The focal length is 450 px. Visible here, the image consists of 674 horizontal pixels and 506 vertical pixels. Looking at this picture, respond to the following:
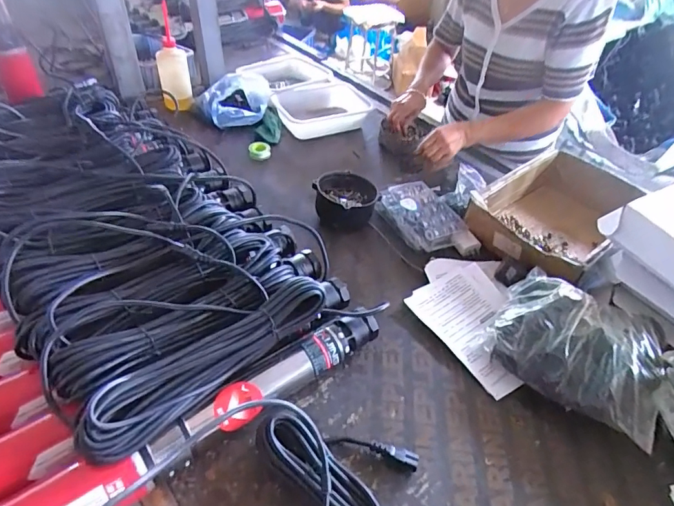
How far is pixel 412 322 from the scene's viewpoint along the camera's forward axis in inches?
30.66

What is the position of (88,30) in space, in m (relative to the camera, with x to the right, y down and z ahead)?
(-0.748, -0.669, 1.354)

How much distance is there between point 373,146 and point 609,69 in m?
1.80

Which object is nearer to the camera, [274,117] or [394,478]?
[394,478]

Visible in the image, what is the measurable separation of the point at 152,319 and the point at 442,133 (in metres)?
0.73

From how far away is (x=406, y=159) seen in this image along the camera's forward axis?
115.9 centimetres

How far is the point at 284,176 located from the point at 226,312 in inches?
22.87

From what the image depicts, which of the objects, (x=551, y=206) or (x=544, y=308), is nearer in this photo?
(x=544, y=308)

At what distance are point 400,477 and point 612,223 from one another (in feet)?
1.80

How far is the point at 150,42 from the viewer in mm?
1385

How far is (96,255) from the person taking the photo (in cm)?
67.7

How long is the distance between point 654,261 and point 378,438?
0.51m

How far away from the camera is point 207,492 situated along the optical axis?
569mm

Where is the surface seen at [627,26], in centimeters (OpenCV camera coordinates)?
(140.8, -109.8, 218.6)

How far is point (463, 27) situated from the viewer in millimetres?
1209

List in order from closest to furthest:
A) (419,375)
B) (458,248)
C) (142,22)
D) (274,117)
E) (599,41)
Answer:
1. (419,375)
2. (458,248)
3. (599,41)
4. (274,117)
5. (142,22)

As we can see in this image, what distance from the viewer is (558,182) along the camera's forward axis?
108.2 cm

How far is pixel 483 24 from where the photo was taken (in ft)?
3.83

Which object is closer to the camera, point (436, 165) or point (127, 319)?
point (127, 319)

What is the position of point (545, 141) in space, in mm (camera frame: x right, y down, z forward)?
(575, -309, 1243)

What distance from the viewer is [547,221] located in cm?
108.4

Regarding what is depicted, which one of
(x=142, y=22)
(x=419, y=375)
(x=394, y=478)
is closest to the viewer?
(x=394, y=478)

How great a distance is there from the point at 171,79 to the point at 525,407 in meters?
1.11
